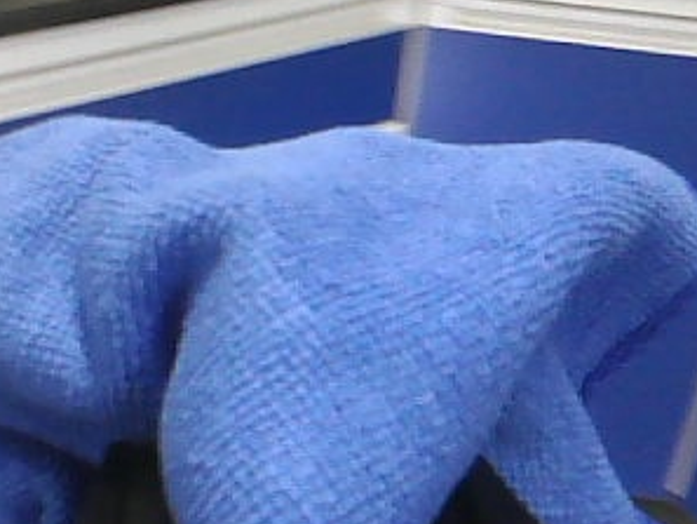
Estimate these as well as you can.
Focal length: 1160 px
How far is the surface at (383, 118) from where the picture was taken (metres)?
Around 1.158 metres.
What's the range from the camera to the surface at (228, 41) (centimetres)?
Around 102.7 centimetres.
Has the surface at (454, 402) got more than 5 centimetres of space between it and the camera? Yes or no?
Yes.
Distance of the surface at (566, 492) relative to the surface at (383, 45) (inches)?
Around 41.5 inches.
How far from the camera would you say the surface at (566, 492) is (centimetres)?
Around 12.0 centimetres.
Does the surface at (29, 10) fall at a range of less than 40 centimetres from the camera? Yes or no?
No.
